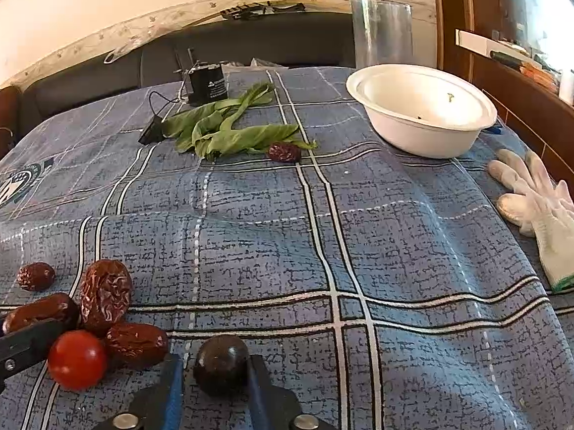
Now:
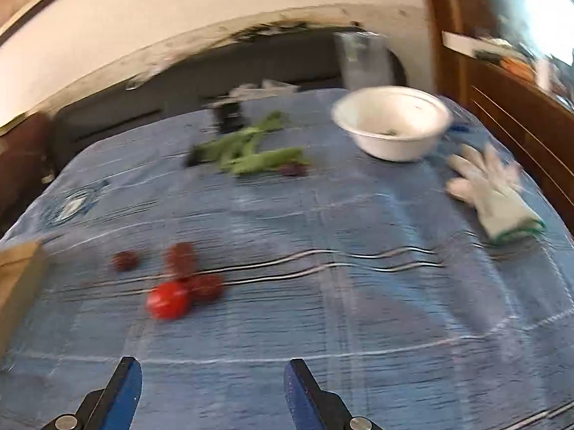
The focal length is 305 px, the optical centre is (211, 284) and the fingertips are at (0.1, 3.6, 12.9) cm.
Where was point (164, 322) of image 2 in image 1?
[70, 393]
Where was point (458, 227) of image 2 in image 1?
[520, 266]
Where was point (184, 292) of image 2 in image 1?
[99, 351]
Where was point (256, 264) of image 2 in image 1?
[222, 304]
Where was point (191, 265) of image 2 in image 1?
[118, 298]
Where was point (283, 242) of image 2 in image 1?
[269, 271]
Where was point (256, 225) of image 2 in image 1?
[227, 235]
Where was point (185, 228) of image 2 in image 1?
[123, 233]
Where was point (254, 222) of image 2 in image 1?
[225, 230]
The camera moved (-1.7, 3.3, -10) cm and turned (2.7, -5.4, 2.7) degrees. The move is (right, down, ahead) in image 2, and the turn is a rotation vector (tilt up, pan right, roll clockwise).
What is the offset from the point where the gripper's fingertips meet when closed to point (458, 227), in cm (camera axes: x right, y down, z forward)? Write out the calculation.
Same point in image 1: (520, 266)
Lens distortion: too large to triangulate
Depth ≈ 19.3 cm
Right of the camera ≈ 21.1 cm
Down from the camera ≈ -4.9 cm
Offset = (right, down, depth) - fingertips = (21.1, -4.9, 19.3) - (0.1, 3.6, 12.9) = (21.0, -8.5, 6.4) cm
If I closed now, would that point be between the fingertips? no
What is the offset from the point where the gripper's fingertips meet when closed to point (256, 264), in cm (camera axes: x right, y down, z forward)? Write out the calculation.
Same point in image 1: (222, 304)
Lens distortion: small
Without the rotation = (222, 304) rotated by (-2.7, 5.4, -2.7) degrees = (252, 317)
Disparity in y = 317 - 264 = 53 px
Pixels from centre = 317 - 284 = 33 px
Depth = (focal length × move down - pixels from centre × move ahead) / disparity = (305 × 3.3 - 33 × (-10)) / 53 = (1006.5 - (-330)) / 53 = 1336.5 / 53 = 25.2 cm
Right of the camera = (x - centre x) × depth / focal length = (256 - 211) × 25.2 / 305 = 3.7 cm
Down from the camera = (y - centre y) × depth / focal length = (264 - 284) × 25.2 / 305 = -1.7 cm
Offset = (right, down, depth) - fingertips = (3.7, -1.7, 25.2) - (0.1, 3.6, 12.9) = (3.6, -5.3, 12.3) cm
If I closed now, would that point be between the fingertips? no
